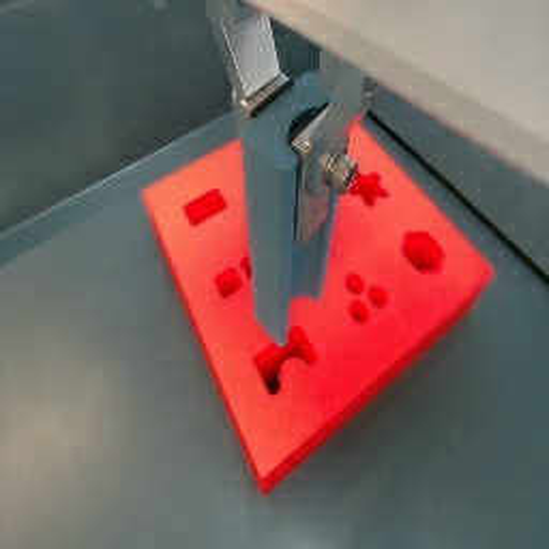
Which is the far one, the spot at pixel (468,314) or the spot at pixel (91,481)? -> the spot at pixel (468,314)
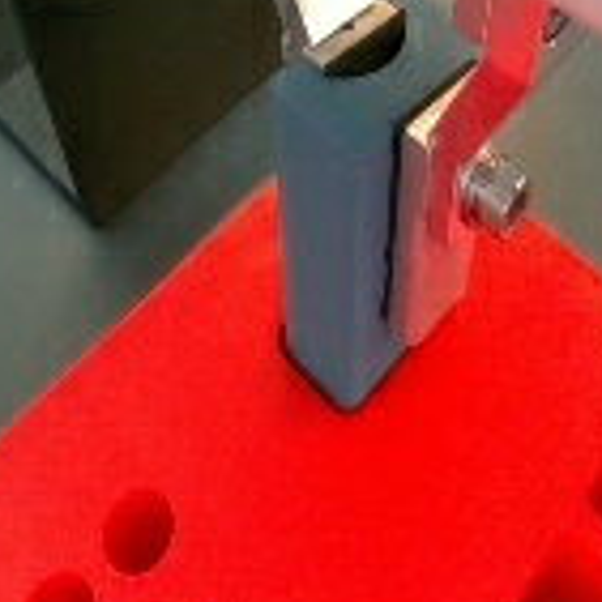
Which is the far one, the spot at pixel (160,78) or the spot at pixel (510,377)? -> the spot at pixel (160,78)
